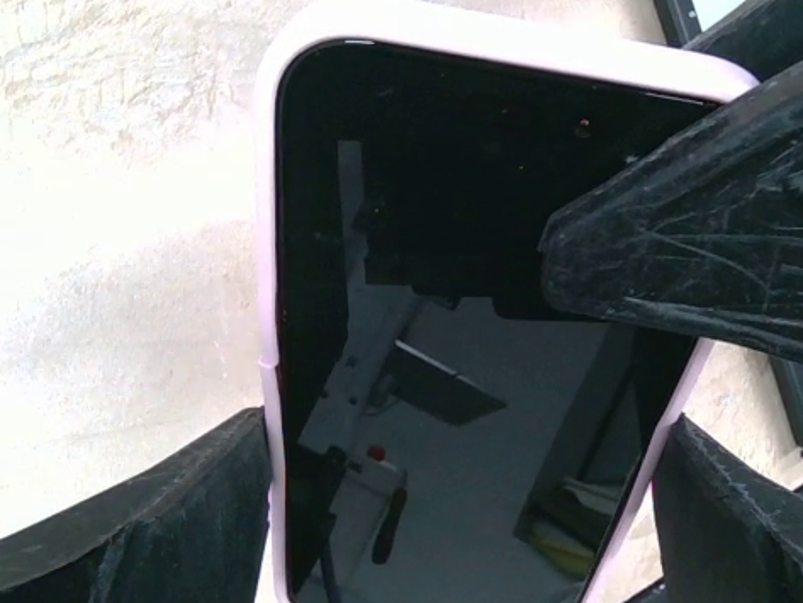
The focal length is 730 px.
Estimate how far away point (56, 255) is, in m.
0.265
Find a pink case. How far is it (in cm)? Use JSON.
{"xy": [384, 19], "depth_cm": 9.1}
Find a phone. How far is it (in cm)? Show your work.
Pixel: (474, 410)
Edge pixels: (260, 293), (698, 371)
Size in pixels = √((698 - 260)² + (371 - 293)²) = 445 px
Actual size ≈ 7.2 cm
Depth = focal length · actual size / size in pixels = 730 · 7.2 / 445 = 11.8 cm
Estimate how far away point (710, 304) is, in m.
0.101
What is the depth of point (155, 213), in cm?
27.7
